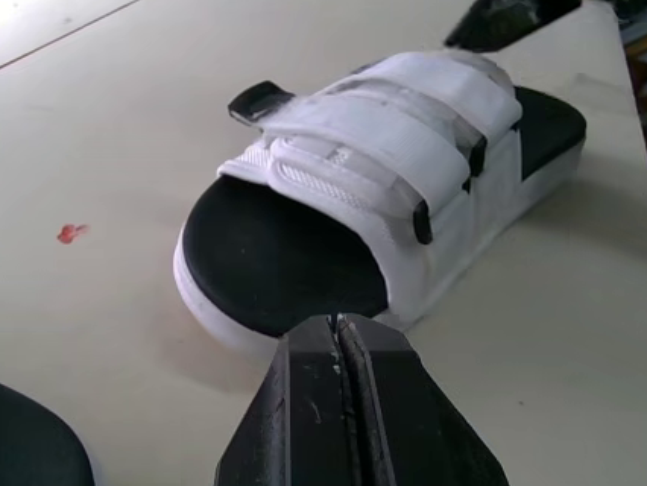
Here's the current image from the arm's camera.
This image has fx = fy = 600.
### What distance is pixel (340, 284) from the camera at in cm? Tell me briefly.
Maybe 21.2 cm.

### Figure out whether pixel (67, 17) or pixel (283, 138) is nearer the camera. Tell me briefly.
Pixel (283, 138), by the look of it.

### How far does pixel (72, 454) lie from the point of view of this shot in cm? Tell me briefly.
Approximately 14.5 cm.

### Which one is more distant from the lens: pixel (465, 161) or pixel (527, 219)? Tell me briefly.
Pixel (527, 219) is deeper.

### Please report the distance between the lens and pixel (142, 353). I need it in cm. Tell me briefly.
Approximately 20.8 cm.

